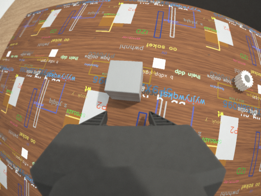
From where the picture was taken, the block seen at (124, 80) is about 143 millimetres away.
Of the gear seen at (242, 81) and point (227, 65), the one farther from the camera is point (227, 65).
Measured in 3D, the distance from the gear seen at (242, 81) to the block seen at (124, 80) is 169 millimetres.
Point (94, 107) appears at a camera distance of 179 millimetres.
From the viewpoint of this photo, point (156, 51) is 191 millimetres away.
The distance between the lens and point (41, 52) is 221 millimetres.
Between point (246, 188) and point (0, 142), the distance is 468 millimetres.
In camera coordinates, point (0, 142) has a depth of 182 millimetres.
